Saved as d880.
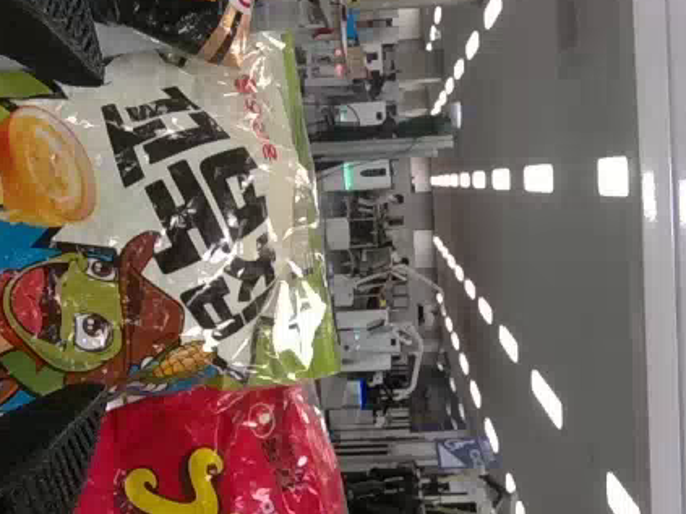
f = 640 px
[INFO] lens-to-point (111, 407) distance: 28.9 cm
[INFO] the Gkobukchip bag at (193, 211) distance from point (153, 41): 8.2 cm
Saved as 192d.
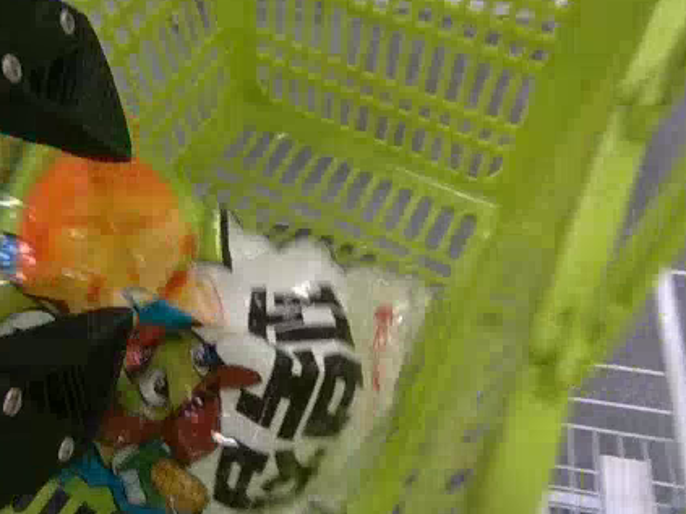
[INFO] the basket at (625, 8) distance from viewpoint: 26.0 cm
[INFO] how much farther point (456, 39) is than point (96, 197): 9.6 cm
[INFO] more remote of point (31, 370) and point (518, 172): point (518, 172)
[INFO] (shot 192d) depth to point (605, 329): 11.9 cm
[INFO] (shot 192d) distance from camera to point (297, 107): 40.9 cm
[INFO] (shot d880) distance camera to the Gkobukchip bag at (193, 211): 26.1 cm
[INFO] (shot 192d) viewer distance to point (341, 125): 40.2 cm
